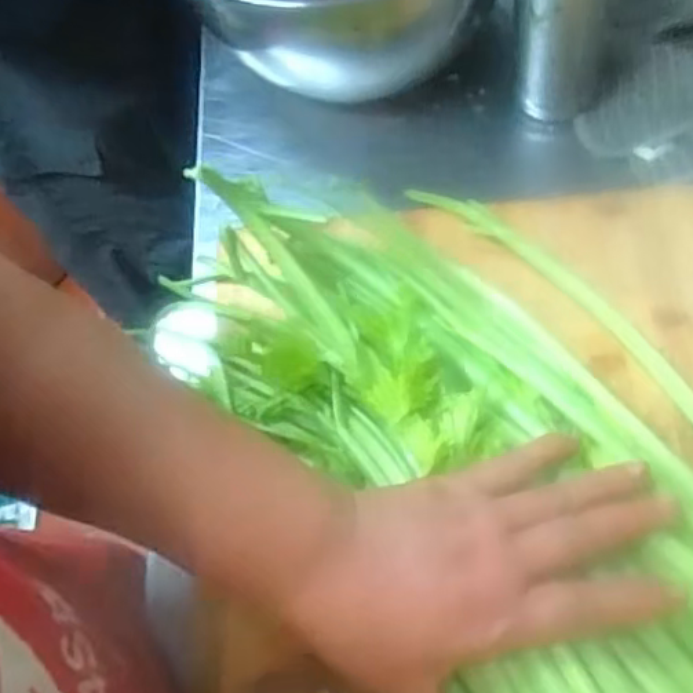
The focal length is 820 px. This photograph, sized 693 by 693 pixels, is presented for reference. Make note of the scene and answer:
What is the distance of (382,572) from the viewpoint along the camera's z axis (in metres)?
0.34

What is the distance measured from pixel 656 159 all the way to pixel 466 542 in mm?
315

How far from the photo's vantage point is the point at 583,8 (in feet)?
1.58

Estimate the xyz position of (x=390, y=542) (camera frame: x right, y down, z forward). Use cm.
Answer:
(1.9, 8.0, 34.4)

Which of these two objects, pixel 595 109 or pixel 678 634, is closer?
pixel 678 634

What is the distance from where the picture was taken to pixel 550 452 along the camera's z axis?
15.55 inches

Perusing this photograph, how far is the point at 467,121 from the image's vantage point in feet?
1.98

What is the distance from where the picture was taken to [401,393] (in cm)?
40.8

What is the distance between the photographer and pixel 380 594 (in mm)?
341

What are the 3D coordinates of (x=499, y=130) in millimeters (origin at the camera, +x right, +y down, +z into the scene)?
(114, -161, 593)

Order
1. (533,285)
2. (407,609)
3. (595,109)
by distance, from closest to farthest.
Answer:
(407,609) < (533,285) < (595,109)

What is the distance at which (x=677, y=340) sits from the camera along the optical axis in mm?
449

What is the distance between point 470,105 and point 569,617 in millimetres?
387

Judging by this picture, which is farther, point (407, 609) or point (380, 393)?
point (380, 393)

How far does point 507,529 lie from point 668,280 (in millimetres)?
199

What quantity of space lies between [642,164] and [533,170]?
82 millimetres

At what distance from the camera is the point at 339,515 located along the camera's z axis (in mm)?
346

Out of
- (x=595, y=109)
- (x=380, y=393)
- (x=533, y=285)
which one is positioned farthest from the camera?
(x=595, y=109)

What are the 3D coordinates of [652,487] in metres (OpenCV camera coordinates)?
(0.146, 0.067, 0.379)

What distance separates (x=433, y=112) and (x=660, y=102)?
175 mm

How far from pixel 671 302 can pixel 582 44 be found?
0.596 ft

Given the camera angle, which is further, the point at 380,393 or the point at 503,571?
the point at 380,393

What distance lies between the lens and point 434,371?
0.41 m
